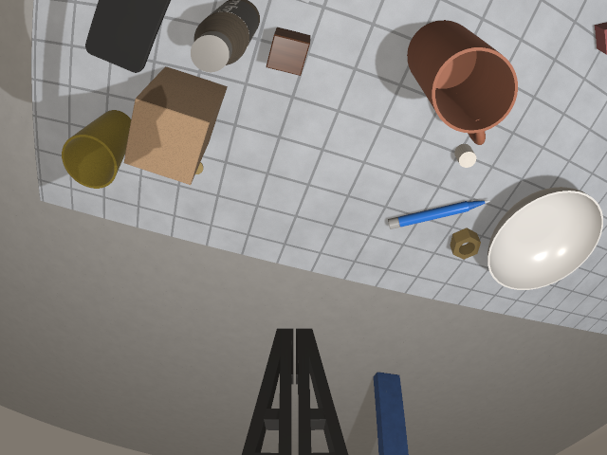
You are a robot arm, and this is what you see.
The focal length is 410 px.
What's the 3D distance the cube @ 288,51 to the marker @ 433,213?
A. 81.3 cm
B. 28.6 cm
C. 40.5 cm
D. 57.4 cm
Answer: B.
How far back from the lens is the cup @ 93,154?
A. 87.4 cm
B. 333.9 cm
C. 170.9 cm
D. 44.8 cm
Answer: D.
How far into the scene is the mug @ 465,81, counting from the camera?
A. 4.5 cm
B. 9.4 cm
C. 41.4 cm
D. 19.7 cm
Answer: C.
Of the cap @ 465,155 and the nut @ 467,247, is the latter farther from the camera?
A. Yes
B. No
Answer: A.
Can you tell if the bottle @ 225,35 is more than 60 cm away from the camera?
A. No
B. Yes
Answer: A.
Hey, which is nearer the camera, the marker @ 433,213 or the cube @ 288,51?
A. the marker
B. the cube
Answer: B.
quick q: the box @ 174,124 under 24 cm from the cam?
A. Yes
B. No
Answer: B.
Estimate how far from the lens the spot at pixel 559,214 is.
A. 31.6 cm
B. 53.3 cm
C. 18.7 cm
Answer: B.
